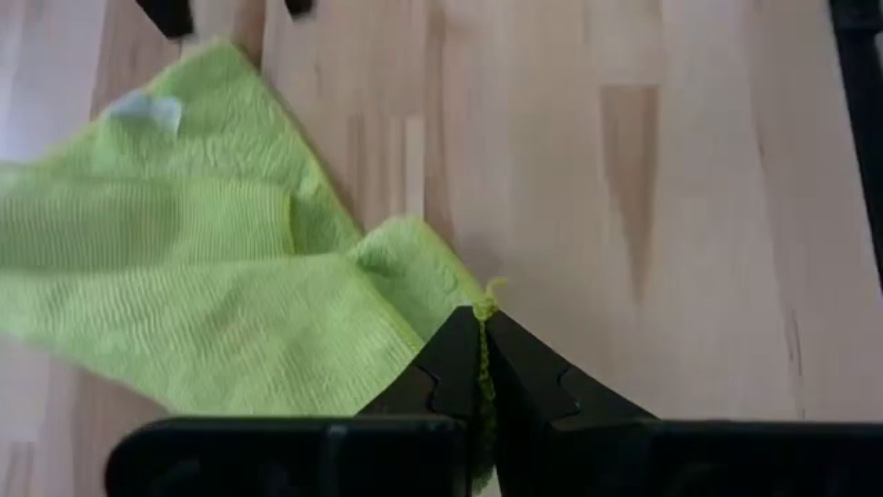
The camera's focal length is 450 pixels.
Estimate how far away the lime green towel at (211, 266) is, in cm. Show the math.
Physical size ~ 13.7 cm
Endpoints: (109, 377), (313, 156)
Size in pixels = sqrt((313 - 109)**2 + (377 - 156)**2) = 301 px
Distance from the camera = focal length * physical size / size in pixels = 450 * 13.7 / 301 = 20.5 cm
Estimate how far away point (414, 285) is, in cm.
20.5
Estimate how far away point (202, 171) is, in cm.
22.1
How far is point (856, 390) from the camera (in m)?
0.217
